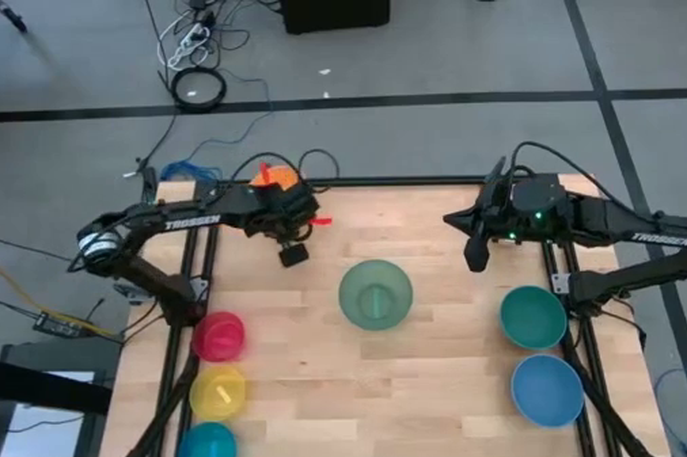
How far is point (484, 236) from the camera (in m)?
0.755
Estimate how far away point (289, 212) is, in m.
0.841
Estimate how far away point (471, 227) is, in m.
0.759
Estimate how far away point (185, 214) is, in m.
0.716
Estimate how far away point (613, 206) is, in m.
0.677
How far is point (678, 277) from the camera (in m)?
0.781
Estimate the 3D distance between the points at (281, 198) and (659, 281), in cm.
72.9
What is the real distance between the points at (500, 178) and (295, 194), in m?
0.384
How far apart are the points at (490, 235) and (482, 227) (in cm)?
2.2
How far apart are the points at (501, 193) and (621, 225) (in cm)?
18.6
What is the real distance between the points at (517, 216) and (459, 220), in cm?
10.8
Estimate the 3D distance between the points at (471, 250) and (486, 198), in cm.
8.8
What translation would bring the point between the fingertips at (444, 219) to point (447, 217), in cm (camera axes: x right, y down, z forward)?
0.3, -0.2, -1.0
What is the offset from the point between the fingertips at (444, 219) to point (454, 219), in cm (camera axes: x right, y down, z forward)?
1.4, 0.1, -2.3
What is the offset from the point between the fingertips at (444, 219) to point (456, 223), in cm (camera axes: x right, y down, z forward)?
1.8, 0.9, -2.6
